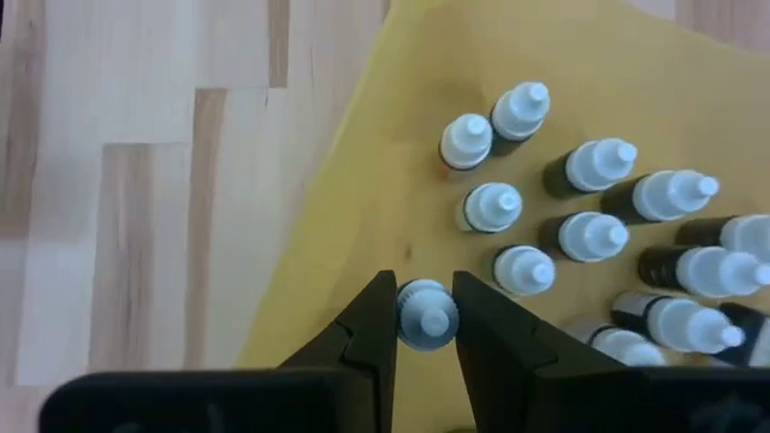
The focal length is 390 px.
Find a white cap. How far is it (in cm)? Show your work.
Position in the image: (592, 232)
Edges: (593, 212), (593, 261)
Apparent size = 261 - 212 = 49 px
Physical size ≈ 1.7 cm
Distance = focal length × physical size / apparent size = 390 × 1.7 / 49 = 13.5 cm
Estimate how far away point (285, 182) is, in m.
0.177
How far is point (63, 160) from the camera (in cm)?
18.2
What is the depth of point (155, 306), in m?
0.175
